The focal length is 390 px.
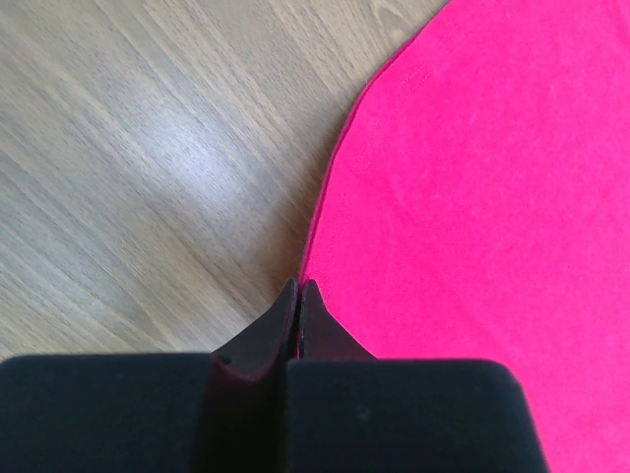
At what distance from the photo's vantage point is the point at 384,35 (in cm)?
22.2

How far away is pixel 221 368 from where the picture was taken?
0.130 ft

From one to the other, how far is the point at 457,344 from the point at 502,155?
0.124 metres

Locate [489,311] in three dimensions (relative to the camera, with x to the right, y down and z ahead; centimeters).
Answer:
(11.3, 4.7, 25.3)

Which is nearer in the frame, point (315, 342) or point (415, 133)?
point (315, 342)

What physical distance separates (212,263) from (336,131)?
99 millimetres

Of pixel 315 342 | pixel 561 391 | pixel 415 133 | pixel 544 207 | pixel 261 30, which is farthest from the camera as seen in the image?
pixel 561 391

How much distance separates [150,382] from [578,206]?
312 mm

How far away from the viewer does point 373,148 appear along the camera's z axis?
0.705 feet

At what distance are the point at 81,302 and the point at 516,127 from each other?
0.267 metres

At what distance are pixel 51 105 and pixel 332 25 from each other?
14.5 centimetres

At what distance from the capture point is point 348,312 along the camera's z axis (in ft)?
0.722

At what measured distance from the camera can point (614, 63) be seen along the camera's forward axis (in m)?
0.267

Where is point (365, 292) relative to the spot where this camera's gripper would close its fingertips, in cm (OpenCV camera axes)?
(3.4, 1.1, 7.3)

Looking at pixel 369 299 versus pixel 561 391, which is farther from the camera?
pixel 561 391

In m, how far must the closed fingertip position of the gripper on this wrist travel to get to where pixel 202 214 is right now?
0.077

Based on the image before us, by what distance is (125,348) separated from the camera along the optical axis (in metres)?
0.189

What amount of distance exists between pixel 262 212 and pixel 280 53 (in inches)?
3.30

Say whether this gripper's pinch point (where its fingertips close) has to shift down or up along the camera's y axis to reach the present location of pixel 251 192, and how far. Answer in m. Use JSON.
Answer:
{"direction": "up", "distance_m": 0.044}

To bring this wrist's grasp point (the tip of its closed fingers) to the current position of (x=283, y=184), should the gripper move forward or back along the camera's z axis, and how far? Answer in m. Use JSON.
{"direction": "forward", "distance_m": 0.060}

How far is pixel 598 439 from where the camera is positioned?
305 mm

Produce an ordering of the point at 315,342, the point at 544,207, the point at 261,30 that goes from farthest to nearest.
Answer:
the point at 544,207
the point at 261,30
the point at 315,342

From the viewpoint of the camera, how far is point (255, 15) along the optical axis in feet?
0.641

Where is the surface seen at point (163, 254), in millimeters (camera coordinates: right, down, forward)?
(-76, 7, 191)

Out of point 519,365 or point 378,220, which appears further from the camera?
point 519,365

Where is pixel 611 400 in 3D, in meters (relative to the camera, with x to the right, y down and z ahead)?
(0.236, 0.127, 0.305)

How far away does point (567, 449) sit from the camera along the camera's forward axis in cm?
29.7
